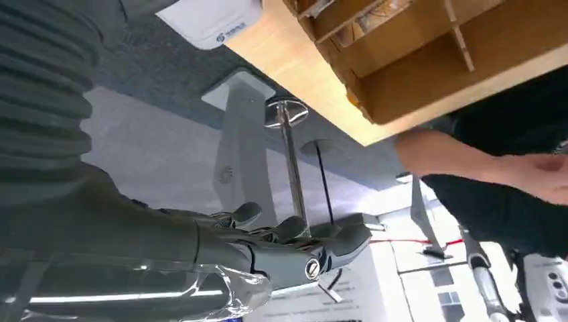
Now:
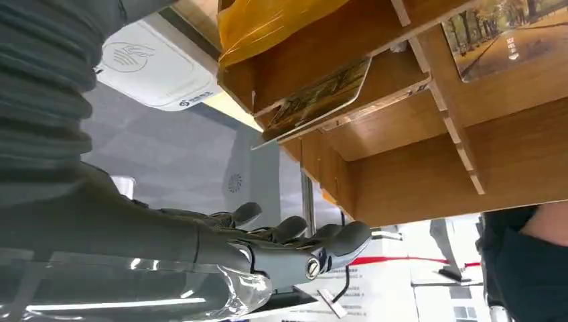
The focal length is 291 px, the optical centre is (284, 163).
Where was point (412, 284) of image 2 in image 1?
[398, 272]
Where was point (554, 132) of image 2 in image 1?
[518, 16]
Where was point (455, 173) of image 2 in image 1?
[449, 63]
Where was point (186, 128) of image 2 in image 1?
[168, 131]
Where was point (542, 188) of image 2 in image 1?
[515, 55]
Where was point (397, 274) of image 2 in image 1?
[384, 264]
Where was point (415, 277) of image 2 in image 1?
[400, 263]
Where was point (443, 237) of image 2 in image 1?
[424, 221]
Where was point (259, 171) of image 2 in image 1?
[248, 161]
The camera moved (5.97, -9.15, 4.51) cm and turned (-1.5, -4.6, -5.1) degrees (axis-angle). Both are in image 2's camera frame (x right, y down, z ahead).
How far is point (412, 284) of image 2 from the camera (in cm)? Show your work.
Match in image 1: (398, 272)
Lens distortion: small
Without the rotation = (398, 272) rotated by (1.5, 4.6, 5.1) degrees = (414, 278)
Shift in y = 278 - 284 = -6 px, too small to triangulate
Depth by eye ≈ 557.7 cm
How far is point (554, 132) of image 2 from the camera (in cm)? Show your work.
Match in image 1: (518, 16)
Lens distortion: small
Without the rotation = (518, 16) rotated by (1.5, 4.6, 5.1) degrees = (577, 19)
Shift in y = 19 - 132 = -113 px
Pixels from centre = 19 - 163 = -144 px
Depth = (focal length × move down - pixels from centre × move ahead) / shift = (291 × (-9.15) - (-144) × 4.51) / (-113) = (-2662.65 - (-649.44)) / (-113) = -2013.21 / (-113) = 17.8 cm
